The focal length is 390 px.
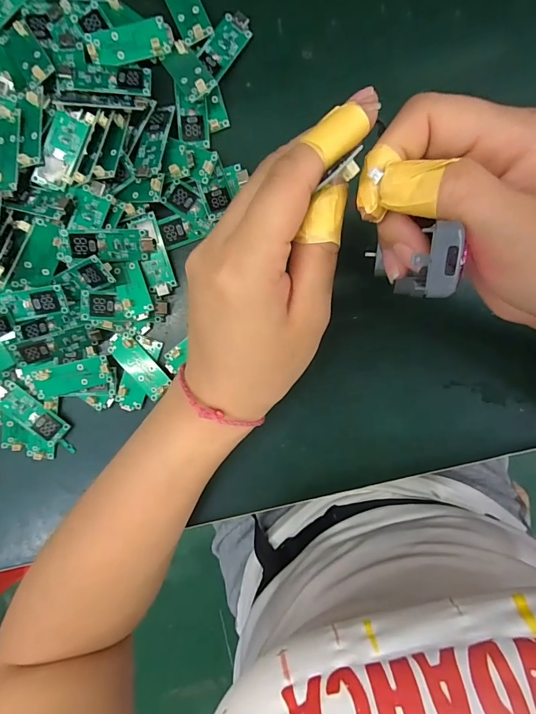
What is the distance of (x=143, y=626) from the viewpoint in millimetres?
435

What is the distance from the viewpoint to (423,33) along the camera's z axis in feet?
0.77

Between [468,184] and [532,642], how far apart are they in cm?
17.1

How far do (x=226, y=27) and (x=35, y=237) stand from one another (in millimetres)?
170

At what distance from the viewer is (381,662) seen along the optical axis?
0.513 ft

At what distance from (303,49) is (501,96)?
0.12m

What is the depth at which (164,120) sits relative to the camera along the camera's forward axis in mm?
236

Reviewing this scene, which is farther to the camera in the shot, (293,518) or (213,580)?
(213,580)

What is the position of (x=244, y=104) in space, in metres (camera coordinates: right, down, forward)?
(-0.015, -0.159, 0.244)

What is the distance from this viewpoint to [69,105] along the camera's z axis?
8.71 inches

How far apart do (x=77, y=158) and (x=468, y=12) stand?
248mm

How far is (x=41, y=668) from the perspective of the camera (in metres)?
0.21

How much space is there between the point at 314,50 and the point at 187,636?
0.57 m

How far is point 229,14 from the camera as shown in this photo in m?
0.23

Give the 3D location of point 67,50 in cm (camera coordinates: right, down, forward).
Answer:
(-12.0, -18.4, 23.2)

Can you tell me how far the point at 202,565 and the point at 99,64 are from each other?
50.5cm

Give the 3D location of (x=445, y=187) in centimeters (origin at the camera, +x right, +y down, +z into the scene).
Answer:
(5.6, -5.4, 12.2)

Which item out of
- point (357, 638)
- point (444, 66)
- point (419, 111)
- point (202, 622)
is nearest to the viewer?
point (419, 111)

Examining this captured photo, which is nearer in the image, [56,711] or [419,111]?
[419,111]

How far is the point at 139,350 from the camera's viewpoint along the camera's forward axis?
0.26m

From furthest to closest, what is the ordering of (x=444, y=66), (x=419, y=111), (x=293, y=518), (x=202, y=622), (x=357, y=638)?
(x=202, y=622) → (x=293, y=518) → (x=444, y=66) → (x=357, y=638) → (x=419, y=111)

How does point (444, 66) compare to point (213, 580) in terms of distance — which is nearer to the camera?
point (444, 66)

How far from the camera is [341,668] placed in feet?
0.52
